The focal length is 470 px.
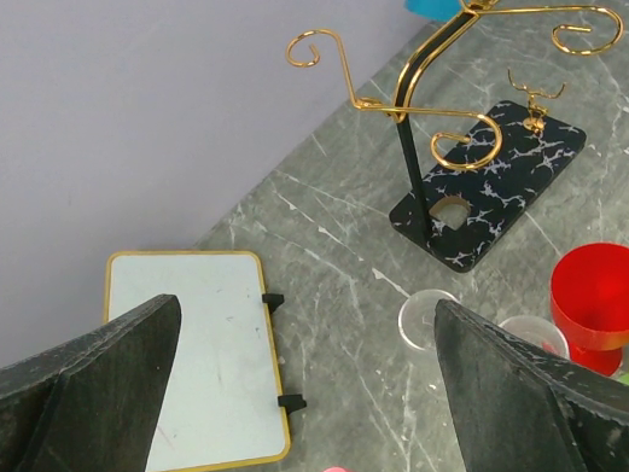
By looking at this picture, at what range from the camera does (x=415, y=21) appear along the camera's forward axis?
865 millimetres

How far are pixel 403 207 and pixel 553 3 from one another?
47.8 centimetres

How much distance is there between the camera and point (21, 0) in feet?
1.55

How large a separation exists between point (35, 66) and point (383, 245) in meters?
0.48

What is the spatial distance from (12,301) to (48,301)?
0.05 metres

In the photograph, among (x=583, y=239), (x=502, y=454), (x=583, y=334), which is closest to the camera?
(x=502, y=454)

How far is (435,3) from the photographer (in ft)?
1.85

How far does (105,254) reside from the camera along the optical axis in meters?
0.69

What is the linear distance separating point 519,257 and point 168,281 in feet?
1.52

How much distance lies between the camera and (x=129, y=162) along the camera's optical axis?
64.3 cm

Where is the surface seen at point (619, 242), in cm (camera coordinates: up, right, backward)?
(-0.7, 37.0, -57.1)

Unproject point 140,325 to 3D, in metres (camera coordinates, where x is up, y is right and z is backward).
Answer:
(-0.022, -0.043, -0.115)

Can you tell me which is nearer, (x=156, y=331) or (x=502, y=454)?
(x=502, y=454)

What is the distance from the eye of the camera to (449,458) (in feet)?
1.68

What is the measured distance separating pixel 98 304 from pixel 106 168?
0.23m

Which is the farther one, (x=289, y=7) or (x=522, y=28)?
(x=522, y=28)

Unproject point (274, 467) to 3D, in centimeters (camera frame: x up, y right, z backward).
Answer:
(-28.2, -4.9, -56.4)

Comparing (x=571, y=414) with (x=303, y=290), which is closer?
(x=571, y=414)

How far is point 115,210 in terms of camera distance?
0.67m

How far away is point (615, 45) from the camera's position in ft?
2.38

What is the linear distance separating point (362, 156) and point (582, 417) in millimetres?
722

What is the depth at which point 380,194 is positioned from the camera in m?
0.72

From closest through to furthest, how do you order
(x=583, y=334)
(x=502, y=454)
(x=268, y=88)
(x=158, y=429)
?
(x=502, y=454)
(x=583, y=334)
(x=158, y=429)
(x=268, y=88)
